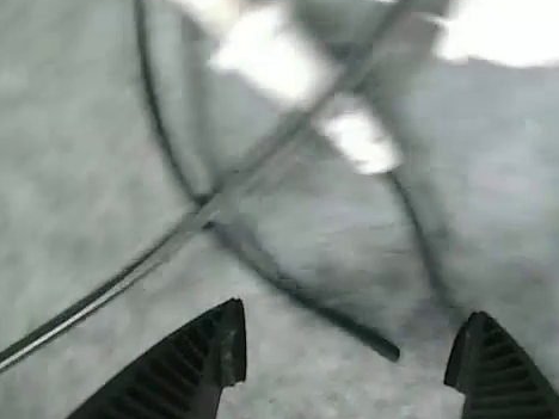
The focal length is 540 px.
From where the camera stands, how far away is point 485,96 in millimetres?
122

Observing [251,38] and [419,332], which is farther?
[419,332]

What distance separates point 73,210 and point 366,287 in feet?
0.279

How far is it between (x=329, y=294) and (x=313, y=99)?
61 millimetres

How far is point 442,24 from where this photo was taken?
111 mm

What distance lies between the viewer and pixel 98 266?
6.24 inches

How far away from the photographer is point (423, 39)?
11.3cm

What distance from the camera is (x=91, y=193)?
147 mm

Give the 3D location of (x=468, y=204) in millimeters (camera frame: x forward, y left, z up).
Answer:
(137, -47, 1)

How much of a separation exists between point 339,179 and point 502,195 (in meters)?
0.039

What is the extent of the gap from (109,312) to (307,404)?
0.072 meters

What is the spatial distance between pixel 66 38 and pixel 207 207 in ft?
0.174

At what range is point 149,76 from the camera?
131 mm

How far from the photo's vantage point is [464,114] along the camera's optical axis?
12.5 centimetres

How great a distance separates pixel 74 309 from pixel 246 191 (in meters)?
0.068

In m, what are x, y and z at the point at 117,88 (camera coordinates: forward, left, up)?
(0.133, 0.040, 0.029)

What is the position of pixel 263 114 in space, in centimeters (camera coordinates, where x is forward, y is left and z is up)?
(13.4, 0.4, 2.3)

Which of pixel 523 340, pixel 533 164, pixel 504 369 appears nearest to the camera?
pixel 504 369

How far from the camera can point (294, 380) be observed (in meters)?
0.175

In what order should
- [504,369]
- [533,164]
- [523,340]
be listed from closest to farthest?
[504,369], [533,164], [523,340]

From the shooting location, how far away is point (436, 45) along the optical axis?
114mm

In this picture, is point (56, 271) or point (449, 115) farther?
point (56, 271)

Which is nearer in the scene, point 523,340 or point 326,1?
point 326,1
